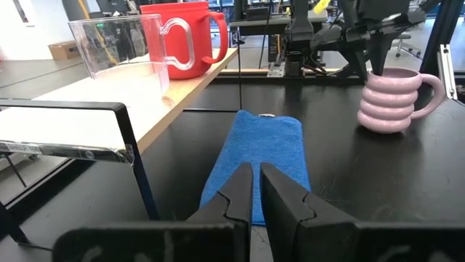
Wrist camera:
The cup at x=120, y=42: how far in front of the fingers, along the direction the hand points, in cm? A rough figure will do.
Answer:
10cm
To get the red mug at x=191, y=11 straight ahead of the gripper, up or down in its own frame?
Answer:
up
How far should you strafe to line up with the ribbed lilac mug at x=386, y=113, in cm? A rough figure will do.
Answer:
26cm right
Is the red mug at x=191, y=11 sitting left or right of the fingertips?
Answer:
left
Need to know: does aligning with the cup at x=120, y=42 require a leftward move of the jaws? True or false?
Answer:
true
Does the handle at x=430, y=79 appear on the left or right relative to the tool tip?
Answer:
right
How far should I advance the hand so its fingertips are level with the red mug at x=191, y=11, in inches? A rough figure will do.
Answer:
9in
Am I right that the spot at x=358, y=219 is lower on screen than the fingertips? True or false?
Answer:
true
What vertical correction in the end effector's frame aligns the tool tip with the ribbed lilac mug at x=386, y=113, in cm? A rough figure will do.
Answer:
5cm down
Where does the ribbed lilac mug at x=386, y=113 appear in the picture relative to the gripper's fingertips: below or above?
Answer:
above
